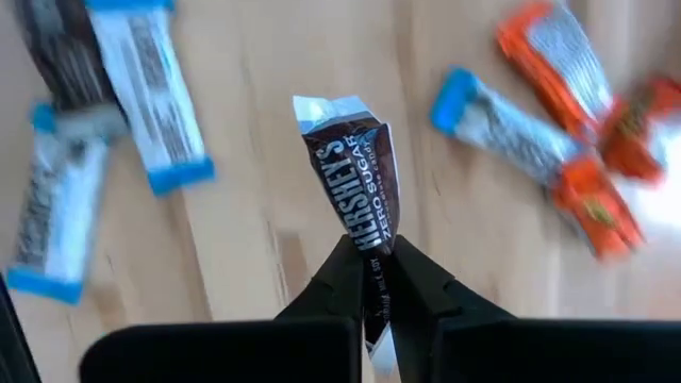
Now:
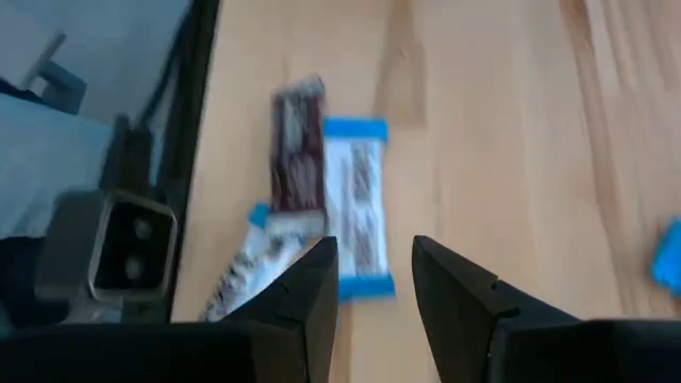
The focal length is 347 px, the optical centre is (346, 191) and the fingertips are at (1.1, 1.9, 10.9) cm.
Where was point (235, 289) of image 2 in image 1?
[46, 201]
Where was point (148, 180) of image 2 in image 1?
out of view
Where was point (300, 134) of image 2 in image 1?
[56, 9]
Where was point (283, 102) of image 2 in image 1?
out of view
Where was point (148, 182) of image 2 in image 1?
out of view
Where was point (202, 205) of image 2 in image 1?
out of view
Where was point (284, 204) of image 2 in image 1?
[67, 101]
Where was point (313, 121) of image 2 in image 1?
out of view
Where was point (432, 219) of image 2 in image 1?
[242, 89]
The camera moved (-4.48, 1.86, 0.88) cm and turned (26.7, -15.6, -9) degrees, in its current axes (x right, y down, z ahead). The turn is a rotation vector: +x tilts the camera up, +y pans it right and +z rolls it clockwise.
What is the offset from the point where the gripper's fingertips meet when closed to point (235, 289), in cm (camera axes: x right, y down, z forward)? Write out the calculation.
In image 1: (46, 201)
Lens distortion: small
With the camera's turn undone = (46, 201) rotated by (-26.7, 15.6, 9) degrees = (155, 321)
Disparity in x = 155 - 235 = -80 px
Pixels from centre = 155 - 346 = -191 px
Depth = (focal length * move right - pixels from centre * move ahead) / disparity = (347 * (-4.48) - (-191) * 0.88) / (-80) = (-1554.56 - (-168.08)) / (-80) = -1386.48 / (-80) = 17.3 cm
Right of the camera = (x - centre x) * depth / focal length = (235 - 346) * 17.3 / 347 = -5.5 cm
Down from the camera = (y - centre y) * depth / focal length = (289 - 191) * 17.3 / 347 = 4.9 cm
From the fingertips = (right, down, depth) - fingertips = (-5.5, 4.9, 17.3) - (1.1, 1.9, 10.9) = (-6.6, 3.0, 6.4) cm
Between the fingers? no
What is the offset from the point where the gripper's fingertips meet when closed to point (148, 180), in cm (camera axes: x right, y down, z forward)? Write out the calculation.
In image 1: out of view, so can't triangulate
Depth by eye ~ 17.1 cm
Right of the camera ~ -9.9 cm
Down from the camera ~ -0.6 cm
From the fingertips = (right, down, depth) - fingertips = (-9.9, -0.6, 17.1) - (1.1, 1.9, 10.9) = (-11.0, -2.5, 6.2) cm
Between the fingers? no
